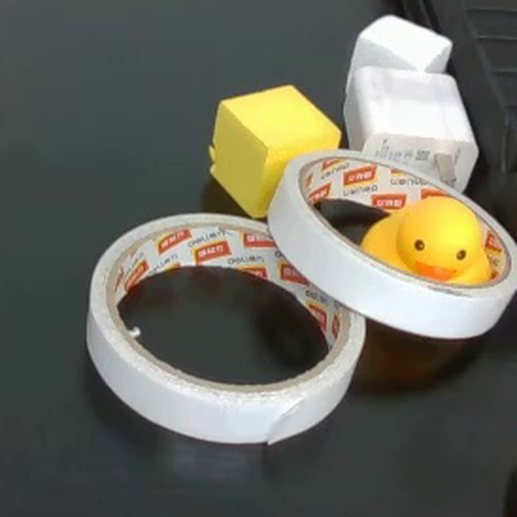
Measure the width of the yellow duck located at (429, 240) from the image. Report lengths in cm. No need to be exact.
4 cm
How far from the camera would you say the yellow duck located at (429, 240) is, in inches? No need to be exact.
16 in
